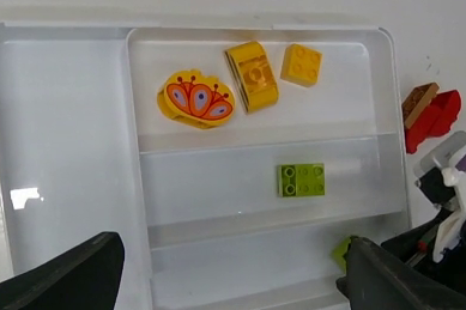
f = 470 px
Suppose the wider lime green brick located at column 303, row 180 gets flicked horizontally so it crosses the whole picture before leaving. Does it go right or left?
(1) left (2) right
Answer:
(1) left
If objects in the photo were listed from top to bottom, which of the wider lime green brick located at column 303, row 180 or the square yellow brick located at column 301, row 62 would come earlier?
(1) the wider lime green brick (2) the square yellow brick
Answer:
(2) the square yellow brick
